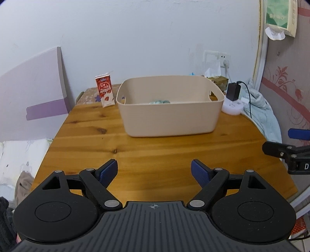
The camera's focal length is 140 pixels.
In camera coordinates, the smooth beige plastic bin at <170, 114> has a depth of 34.9 cm.
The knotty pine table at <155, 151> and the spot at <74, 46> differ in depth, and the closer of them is the knotty pine table at <155, 151>.
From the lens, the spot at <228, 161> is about 33.0 cm away.
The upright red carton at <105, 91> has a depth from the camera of 52.7 cm.
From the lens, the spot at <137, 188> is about 29.0 cm away.
